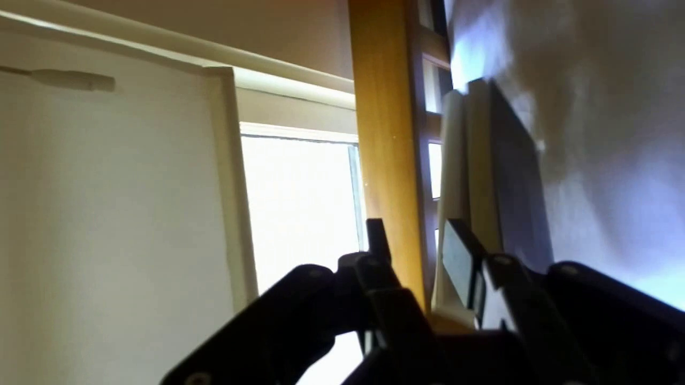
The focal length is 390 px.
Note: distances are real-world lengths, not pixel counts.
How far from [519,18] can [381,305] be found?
40.8 centimetres

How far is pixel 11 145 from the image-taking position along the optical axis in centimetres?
23.3

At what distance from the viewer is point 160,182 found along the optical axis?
300 millimetres

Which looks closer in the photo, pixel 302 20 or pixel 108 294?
pixel 108 294

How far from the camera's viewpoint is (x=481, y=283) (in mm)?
124

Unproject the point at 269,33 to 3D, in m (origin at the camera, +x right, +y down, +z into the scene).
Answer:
(-0.077, -0.165, 0.402)

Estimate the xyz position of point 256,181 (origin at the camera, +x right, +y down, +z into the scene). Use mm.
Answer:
(-113, -17, 499)

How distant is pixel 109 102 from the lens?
0.276 metres

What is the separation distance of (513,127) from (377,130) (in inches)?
5.71

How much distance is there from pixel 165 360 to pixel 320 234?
314 millimetres

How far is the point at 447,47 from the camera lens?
474 mm

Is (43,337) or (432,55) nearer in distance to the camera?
(43,337)

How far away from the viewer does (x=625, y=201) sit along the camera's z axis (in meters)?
0.347

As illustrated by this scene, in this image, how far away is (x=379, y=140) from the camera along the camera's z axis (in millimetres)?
391

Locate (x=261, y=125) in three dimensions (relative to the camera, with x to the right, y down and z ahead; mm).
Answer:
(-98, -81, 461)

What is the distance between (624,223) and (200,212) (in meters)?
0.367

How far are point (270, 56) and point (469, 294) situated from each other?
0.341 m

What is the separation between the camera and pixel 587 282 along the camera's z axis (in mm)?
113

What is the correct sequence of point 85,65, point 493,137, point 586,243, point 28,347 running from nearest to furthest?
point 28,347 < point 85,65 < point 586,243 < point 493,137

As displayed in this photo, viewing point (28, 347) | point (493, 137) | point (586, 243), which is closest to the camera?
point (28, 347)

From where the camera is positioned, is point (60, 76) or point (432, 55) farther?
point (432, 55)

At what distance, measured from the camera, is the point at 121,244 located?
27.4 centimetres

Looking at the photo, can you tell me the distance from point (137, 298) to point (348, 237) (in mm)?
383
